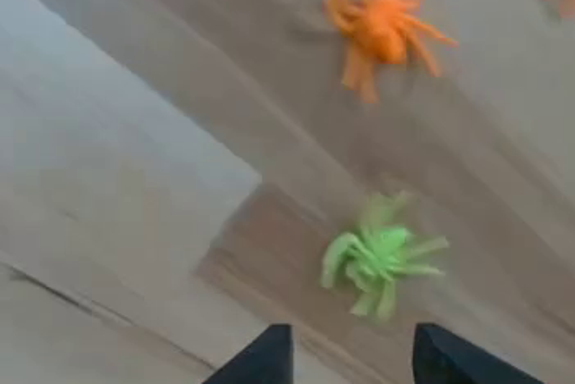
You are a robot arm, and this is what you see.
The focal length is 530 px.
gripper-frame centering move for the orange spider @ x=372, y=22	0.5 cm right, then 6.3 cm up
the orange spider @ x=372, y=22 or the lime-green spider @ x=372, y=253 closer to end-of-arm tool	lime-green spider
